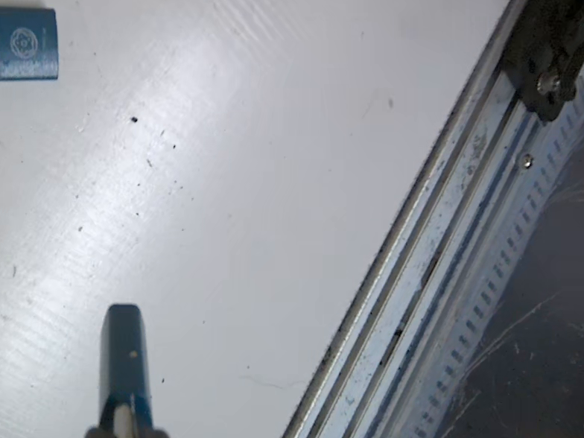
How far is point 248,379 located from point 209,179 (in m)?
0.11

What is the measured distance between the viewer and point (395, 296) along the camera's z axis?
1.143 ft

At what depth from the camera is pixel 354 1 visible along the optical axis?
0.28 m

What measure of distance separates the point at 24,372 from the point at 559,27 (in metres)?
0.38

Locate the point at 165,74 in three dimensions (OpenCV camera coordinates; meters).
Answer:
(-0.054, -0.058, 0.207)

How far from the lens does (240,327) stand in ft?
0.88

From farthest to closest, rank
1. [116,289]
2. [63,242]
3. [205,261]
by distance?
[205,261], [116,289], [63,242]

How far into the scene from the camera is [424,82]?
0.33 m

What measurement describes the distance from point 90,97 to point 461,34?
0.24m

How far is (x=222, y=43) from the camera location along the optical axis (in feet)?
0.73

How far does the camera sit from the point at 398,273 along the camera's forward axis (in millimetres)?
349

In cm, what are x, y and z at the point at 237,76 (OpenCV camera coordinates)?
(-2.6, -6.2, 23.4)

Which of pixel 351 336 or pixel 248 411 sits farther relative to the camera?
pixel 351 336

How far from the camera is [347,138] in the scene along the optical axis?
0.29m

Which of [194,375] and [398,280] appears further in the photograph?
[398,280]

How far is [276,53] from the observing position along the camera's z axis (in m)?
0.25

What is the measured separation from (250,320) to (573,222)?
314mm

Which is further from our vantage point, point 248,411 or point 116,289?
point 248,411

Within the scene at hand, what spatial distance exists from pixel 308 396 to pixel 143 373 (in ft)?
0.76

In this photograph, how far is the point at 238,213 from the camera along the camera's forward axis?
251 mm

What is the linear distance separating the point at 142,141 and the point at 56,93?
0.142 feet

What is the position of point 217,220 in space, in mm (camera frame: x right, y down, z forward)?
(-37, 1, 243)

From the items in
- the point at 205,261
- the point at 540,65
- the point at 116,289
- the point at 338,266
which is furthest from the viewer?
the point at 540,65
